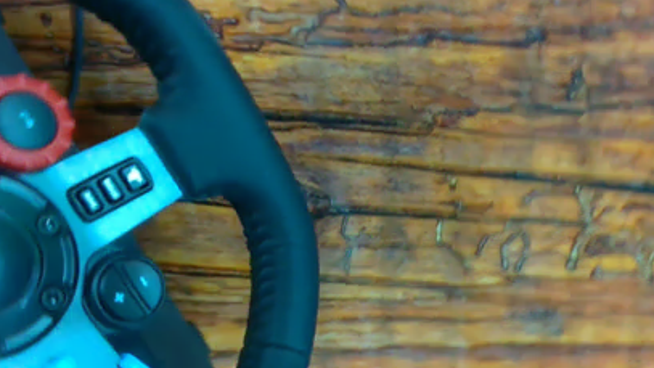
Question: Tell me the distance between the camera and the steering wheel at column 261, row 245.
Answer: It's about 33.4 cm away.

Question: How far is the surface at column 2, row 254 from me, looking through this camera?
Answer: Its depth is about 27.7 cm.

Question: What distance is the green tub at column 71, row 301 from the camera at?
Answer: I can't answer that: there isn't a green tub in the photo.

